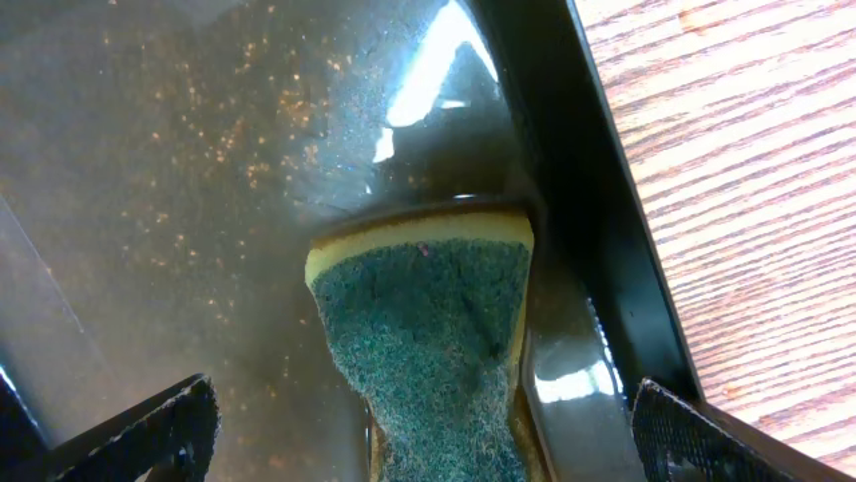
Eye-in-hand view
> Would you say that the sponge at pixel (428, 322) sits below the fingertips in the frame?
no
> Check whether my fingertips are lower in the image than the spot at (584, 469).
no
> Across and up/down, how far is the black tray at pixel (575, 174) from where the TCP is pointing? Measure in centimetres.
right: 4.0 centimetres; up: 3.9 centimetres
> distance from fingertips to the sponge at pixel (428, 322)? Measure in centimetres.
1.7 centimetres
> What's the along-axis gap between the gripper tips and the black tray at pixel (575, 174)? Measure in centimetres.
4.1 centimetres
